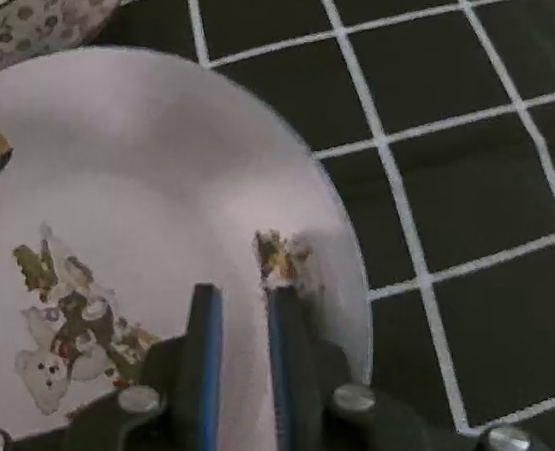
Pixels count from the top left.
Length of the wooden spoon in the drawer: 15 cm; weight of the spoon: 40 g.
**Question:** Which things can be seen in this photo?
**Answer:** A pale plate with printed pictures, a dark cloth or surface with white grid lines, part of a patterned item at the top left, and the dark gripper jaws.

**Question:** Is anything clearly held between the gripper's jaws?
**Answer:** No, nothing can be seen held between the jaws, which are over the plate.

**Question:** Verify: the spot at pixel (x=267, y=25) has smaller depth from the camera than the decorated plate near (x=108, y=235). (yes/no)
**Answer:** No.

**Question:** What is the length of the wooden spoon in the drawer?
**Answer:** The wooden spoon in the drawer is 15 cm long.

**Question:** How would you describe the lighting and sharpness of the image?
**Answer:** Dim and somewhat blurry.

